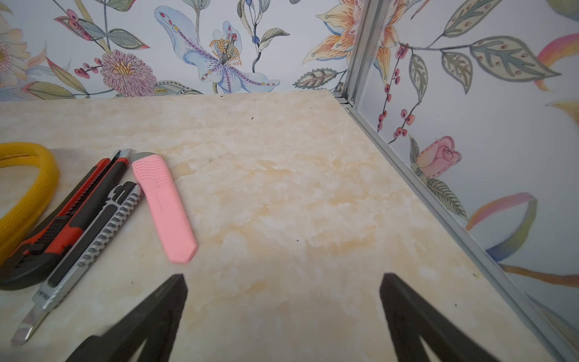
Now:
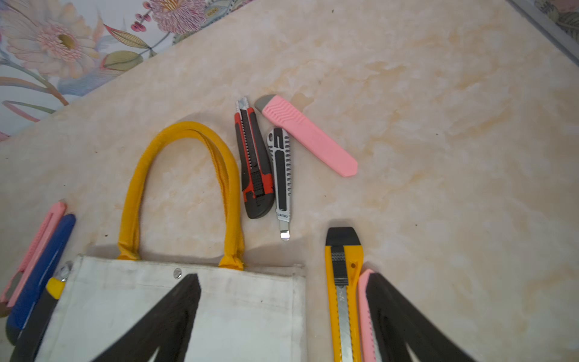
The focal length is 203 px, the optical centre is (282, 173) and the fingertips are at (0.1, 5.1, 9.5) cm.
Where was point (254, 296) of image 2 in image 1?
out of view
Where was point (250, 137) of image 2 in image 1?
[96, 183]
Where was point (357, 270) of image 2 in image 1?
out of view
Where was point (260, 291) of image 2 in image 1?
out of view
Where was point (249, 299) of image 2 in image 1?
out of view
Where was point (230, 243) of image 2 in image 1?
out of view
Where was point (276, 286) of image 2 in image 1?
out of view
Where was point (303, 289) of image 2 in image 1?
out of view
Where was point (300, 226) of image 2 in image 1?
[61, 323]
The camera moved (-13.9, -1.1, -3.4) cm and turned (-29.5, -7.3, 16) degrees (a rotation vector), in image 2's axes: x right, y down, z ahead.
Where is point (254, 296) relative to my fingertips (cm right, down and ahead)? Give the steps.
In image 1: out of view, so can't triangulate
Depth by eye: about 20.6 cm
Right of the camera: about -2.9 cm
Down from the camera: about 11.7 cm
From the fingertips = (right, down, depth) - fingertips = (-2.9, 11.7, 20.6) - (0.1, 5.1, 9.5) = (-3.0, 6.6, 11.1) cm
Between the fingers? no
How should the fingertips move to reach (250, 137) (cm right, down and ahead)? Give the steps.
In image 1: (96, 183)
Lens distortion: small
With the camera's turn undone = (96, 183) rotated by (29.5, 7.3, -16) degrees = (127, 125)
Disparity in x = 127 - 250 = -123 px
Pixels from centre = 127 - 282 = -155 px
Depth = (focal length * move right - pixels from centre * move ahead) / disparity = (203 * (-13.9) - (-155) * (-3.4)) / (-123) = (-2821.7 - 527) / (-123) = -3348.7 / (-123) = 27.2 cm
Right of the camera: about -4.4 cm
Down from the camera: about -4.5 cm
From the fingertips = (right, down, depth) - fingertips = (-4.4, -4.5, 27.2) - (0.1, 5.1, 9.5) = (-4.5, -9.6, 17.7) cm
Between the fingers? no
